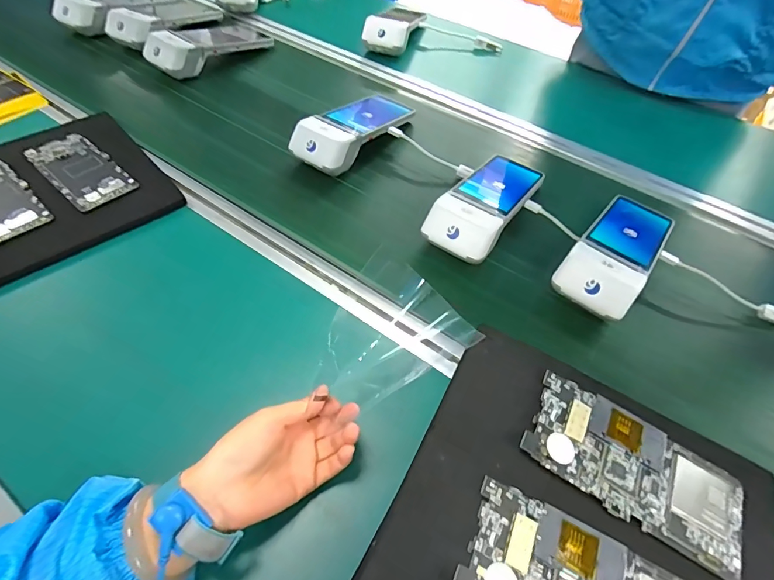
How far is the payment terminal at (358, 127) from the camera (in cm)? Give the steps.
Edge pixels: (288, 148), (414, 111)
Actual size ≈ 19.2 cm
Size in the image = sqrt((414 - 288)^2 + (148 - 111)^2) = 131 px
Focal length ≈ 420 px
Depth = focal length * actual size / size in the image = 420 * 19.2 / 131 = 61.6 cm
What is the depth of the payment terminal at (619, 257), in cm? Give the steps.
Edge pixels: (646, 206), (585, 309)
Actual size ≈ 14.7 cm
Size in the image = sqrt((646 - 585)^2 + (309 - 206)^2) = 120 px
Depth = focal length * actual size / size in the image = 420 * 14.7 / 120 = 51.5 cm
